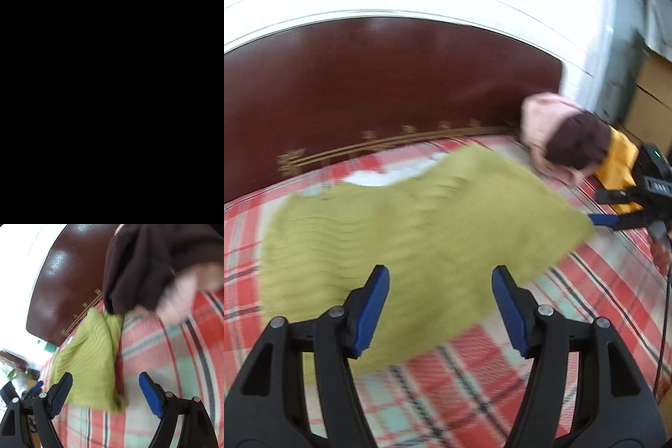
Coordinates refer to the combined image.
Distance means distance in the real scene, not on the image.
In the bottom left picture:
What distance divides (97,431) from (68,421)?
5.10 inches

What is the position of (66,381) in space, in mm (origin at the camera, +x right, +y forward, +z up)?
(-44, 89, -43)

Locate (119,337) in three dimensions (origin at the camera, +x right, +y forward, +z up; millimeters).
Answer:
(14, 186, -2)

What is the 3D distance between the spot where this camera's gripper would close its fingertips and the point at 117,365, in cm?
4.0

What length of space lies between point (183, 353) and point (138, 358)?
6.1cm

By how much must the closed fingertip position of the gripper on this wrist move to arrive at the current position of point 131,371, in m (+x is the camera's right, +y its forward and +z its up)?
(0.033, 0.011, -0.002)

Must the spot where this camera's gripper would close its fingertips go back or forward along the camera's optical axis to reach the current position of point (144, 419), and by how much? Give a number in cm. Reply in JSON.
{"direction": "back", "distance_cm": 3.8}

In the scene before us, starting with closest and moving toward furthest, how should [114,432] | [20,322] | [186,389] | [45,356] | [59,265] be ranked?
[186,389], [114,432], [59,265], [20,322], [45,356]

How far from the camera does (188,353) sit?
0.089m

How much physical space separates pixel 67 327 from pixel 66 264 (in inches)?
12.03

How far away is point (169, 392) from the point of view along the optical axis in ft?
0.220

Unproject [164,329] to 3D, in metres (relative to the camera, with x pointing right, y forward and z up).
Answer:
(0.068, 0.125, 0.010)

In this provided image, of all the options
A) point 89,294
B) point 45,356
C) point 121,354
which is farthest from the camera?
point 45,356

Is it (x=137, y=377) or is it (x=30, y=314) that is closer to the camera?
(x=137, y=377)

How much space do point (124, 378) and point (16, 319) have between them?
0.671 metres

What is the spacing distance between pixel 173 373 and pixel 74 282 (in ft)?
1.198

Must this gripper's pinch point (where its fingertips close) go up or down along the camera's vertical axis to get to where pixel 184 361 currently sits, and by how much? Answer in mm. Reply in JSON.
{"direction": "up", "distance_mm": 21}

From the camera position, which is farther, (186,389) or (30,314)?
(30,314)

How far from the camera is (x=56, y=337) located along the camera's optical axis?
546 mm

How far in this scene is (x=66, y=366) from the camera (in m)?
0.280

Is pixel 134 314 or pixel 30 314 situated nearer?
pixel 134 314

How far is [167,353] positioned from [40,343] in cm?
70.1

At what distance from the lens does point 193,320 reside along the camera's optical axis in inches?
3.79

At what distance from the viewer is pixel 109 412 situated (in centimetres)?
12.6

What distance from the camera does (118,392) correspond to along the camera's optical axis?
0.135 metres

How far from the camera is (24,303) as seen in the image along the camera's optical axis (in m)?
0.368

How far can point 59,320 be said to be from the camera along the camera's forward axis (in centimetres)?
44.8
